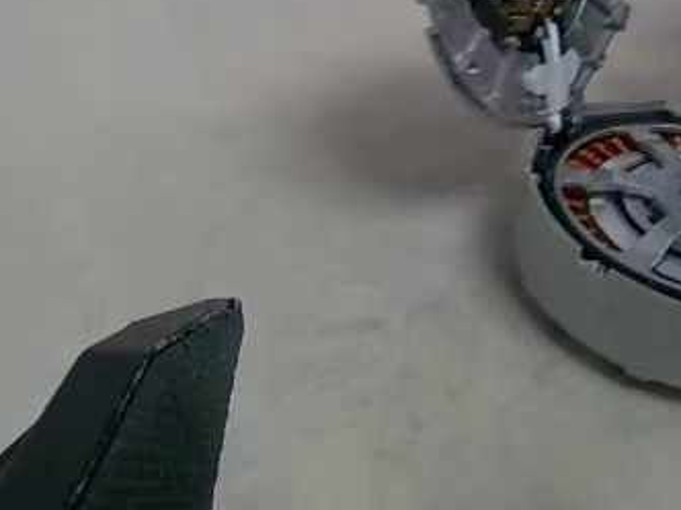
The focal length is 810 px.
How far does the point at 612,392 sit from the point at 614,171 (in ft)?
0.181

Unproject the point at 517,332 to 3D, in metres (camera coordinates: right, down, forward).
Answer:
(0.042, 0.018, 0.187)

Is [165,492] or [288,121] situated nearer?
[165,492]

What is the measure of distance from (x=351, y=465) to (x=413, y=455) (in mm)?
12

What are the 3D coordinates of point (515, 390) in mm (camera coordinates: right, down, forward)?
(38, 30, 174)

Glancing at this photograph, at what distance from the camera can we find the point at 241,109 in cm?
25.0

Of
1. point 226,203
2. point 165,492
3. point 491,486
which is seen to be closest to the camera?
point 165,492

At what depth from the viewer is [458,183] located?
0.229 meters

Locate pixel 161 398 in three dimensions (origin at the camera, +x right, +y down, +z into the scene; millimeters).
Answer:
(-17, 14, 78)

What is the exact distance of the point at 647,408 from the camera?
0.562 feet

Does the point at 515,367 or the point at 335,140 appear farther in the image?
the point at 335,140

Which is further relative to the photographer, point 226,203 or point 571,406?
point 226,203

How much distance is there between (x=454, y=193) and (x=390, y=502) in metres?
0.100

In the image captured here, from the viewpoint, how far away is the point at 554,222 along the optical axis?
0.177 metres

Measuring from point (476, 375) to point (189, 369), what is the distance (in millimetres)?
103

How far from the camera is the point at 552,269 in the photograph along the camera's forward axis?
0.583 feet

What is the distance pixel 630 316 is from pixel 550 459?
35 mm

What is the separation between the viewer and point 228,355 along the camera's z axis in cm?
10.0

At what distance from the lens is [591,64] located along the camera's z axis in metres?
0.213

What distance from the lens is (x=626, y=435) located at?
166mm

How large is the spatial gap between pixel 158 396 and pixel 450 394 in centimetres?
10.4

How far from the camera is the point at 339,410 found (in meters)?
0.168

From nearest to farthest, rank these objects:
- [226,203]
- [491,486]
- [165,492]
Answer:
[165,492], [491,486], [226,203]
